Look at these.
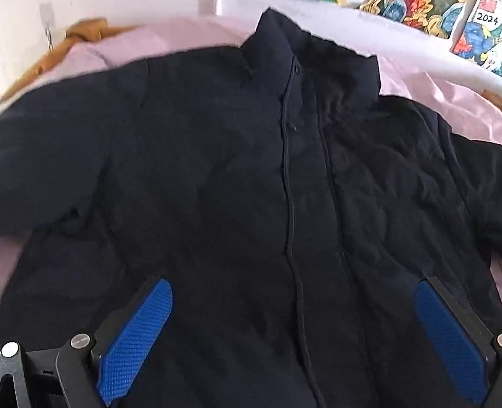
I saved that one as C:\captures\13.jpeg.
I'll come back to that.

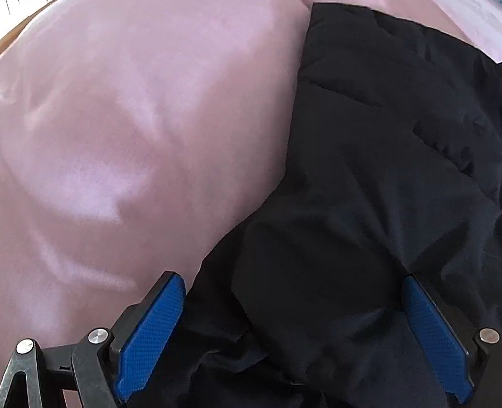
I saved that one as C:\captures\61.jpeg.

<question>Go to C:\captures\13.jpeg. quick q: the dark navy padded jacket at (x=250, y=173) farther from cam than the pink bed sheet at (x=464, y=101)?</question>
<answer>no</answer>
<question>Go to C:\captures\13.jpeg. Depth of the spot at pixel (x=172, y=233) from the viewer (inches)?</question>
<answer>10.3 in</answer>
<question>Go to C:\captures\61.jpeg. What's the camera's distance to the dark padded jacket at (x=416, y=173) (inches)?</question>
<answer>4.8 in</answer>
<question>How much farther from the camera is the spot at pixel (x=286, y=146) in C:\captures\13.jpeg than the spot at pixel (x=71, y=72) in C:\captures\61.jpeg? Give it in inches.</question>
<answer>8.7 in</answer>
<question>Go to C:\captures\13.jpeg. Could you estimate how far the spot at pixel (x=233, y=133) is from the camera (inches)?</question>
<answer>13.5 in</answer>
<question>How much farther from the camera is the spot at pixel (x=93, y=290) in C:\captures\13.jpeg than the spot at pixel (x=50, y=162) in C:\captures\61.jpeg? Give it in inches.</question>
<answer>3.5 in</answer>
